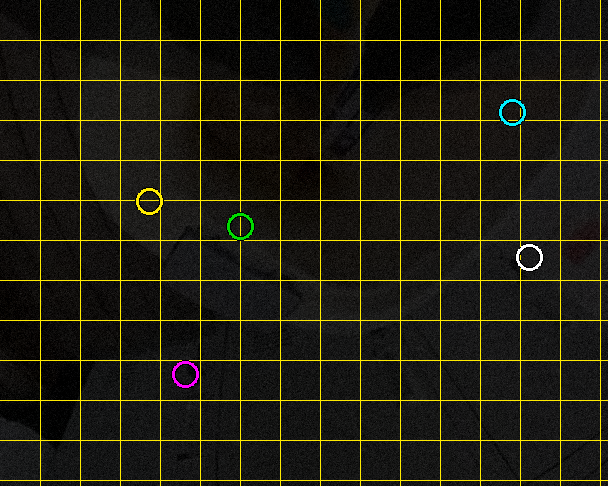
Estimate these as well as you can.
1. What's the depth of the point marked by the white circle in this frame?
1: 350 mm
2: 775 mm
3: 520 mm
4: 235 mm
3
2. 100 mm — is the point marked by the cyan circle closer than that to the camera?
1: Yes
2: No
2
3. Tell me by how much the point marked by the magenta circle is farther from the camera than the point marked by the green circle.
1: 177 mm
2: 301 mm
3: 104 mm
2
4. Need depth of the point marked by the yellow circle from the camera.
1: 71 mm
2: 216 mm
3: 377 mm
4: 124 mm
4
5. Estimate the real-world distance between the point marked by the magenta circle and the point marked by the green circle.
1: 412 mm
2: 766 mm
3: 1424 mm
1
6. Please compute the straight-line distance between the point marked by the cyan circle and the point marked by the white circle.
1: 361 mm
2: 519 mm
2
